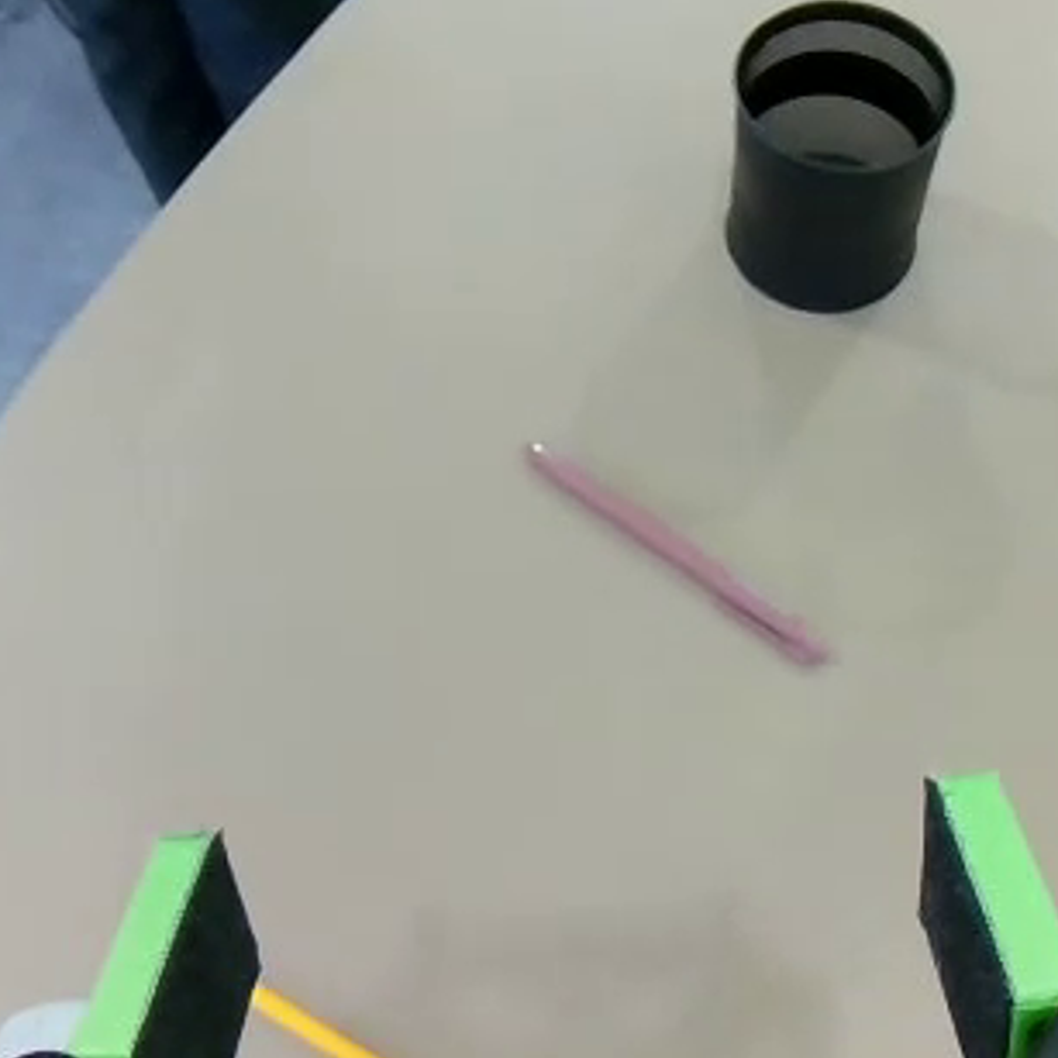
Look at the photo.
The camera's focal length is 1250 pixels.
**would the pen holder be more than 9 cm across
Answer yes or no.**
No.

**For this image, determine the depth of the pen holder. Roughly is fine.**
49 cm.

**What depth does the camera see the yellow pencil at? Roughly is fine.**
41 cm.

